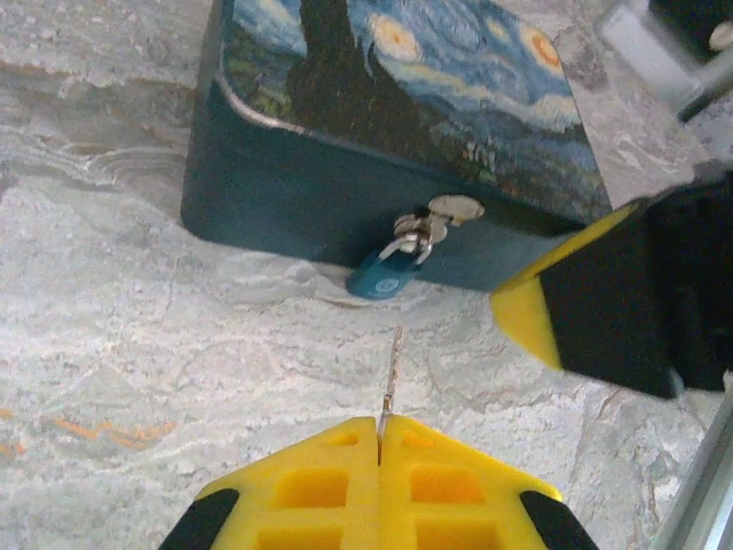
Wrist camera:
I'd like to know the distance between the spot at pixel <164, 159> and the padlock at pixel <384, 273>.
Approximately 10.0 cm.
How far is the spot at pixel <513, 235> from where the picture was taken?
Maybe 18.2 cm.
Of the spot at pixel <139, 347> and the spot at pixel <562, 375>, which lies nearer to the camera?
The spot at pixel <139, 347> is nearer.
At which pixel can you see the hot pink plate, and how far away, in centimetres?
I'd need a view that shows the hot pink plate, and this one doesn't.
